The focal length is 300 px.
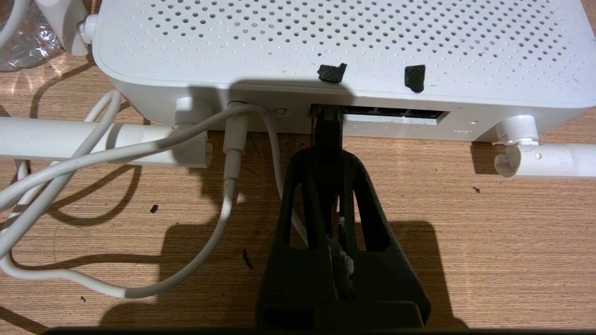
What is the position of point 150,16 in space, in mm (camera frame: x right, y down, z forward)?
(-53, -56, 108)

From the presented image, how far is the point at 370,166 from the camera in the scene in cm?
13.5

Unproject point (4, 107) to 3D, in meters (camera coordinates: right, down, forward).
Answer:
(-0.132, -0.029, 0.134)

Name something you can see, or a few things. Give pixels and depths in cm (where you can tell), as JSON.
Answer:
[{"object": "router", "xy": [325, 36], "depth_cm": 11.0}, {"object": "ethernet cable", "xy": [328, 113]}]

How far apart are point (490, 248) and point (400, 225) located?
0.130 ft

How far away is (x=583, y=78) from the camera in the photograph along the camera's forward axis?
0.373 ft

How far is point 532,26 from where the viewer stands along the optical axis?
119mm

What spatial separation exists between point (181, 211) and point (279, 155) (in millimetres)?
46

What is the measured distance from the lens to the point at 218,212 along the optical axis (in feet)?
0.406

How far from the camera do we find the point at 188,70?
0.339 feet

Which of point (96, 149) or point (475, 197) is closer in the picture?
point (96, 149)

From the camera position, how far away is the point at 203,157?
0.105 metres

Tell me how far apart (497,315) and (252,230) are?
0.103m

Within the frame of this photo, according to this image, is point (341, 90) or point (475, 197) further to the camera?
point (475, 197)

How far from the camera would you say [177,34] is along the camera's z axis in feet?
0.350

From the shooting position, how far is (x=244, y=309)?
112 mm

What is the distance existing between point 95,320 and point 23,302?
0.027 meters
